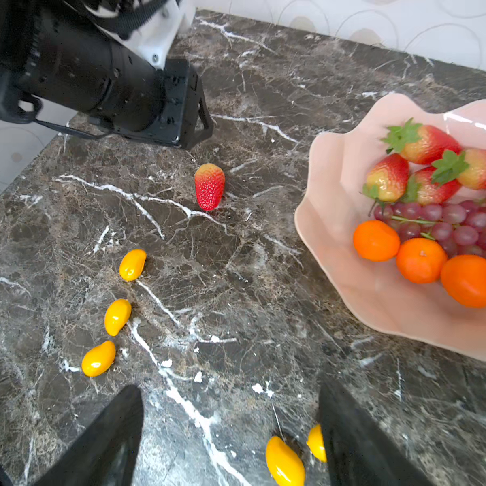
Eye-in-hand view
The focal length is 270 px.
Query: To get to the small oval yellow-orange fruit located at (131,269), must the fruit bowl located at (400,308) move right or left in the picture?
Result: left
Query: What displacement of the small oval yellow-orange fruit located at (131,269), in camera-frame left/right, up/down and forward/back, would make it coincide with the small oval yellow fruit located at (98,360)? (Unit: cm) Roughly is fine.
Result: left by 2 cm, then down by 9 cm, then back by 4 cm
